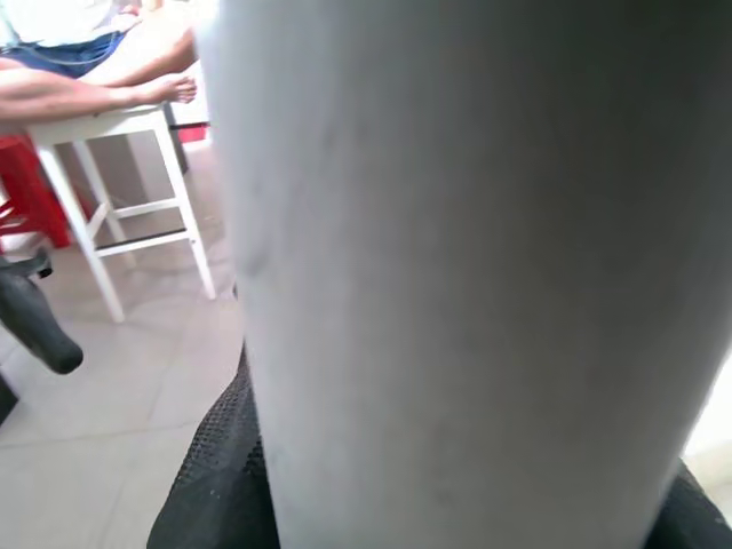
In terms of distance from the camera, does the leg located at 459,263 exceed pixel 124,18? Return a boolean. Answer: False
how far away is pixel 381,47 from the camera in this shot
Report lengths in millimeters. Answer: Roughly 43 mm.
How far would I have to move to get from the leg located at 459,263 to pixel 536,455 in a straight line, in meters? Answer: Roughly 0.027 m.
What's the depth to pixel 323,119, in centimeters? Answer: Roughly 4.7 cm.
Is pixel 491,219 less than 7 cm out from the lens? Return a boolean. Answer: True
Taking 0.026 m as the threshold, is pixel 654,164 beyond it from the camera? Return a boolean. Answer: True
